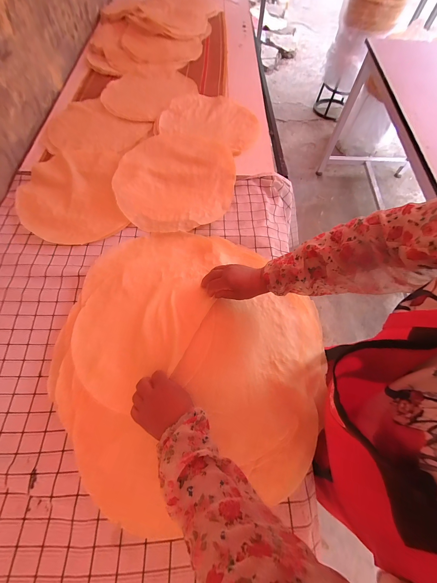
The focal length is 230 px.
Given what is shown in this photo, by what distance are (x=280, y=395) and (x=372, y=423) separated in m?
0.236

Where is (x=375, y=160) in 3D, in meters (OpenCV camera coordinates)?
(1.222, -1.019, 1.789)

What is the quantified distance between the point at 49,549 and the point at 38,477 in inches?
4.20

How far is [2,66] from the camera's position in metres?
0.739

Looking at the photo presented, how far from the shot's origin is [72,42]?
1.128 m

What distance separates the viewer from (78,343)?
49.1cm

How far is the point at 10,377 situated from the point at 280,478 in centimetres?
58.0

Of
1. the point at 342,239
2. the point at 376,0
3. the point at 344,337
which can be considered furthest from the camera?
the point at 376,0

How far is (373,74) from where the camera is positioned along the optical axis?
1.293 metres

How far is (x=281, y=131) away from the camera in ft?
6.976

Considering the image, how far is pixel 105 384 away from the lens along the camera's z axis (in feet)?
1.453

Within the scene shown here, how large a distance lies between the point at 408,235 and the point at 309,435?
0.386 metres

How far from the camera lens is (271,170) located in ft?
2.415

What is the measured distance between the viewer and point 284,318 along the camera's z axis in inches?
21.22

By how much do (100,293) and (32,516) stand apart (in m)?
0.408

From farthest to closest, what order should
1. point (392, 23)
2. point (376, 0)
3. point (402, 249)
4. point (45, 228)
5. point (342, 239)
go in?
point (392, 23) > point (376, 0) > point (45, 228) > point (342, 239) > point (402, 249)

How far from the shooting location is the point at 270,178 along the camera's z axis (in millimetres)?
735

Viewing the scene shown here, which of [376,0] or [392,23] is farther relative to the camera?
[392,23]

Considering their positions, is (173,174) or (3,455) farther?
(173,174)

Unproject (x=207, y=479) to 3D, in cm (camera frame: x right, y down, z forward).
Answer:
(-1.3, 23.0, 28.1)

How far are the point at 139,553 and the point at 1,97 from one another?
4.074 feet

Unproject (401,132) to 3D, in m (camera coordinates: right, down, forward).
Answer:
(0.834, -0.724, 1.046)

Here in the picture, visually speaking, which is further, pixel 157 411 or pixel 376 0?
pixel 376 0
